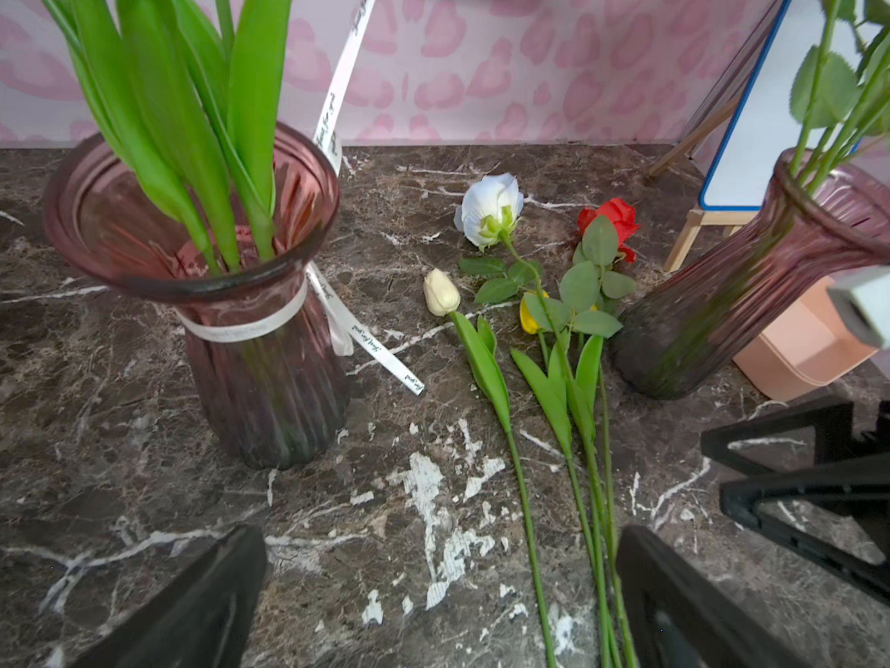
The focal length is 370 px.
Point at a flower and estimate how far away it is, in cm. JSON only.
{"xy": [486, 214], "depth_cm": 40.9}
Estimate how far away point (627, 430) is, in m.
0.376
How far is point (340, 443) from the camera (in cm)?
31.5
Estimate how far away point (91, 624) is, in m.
0.231
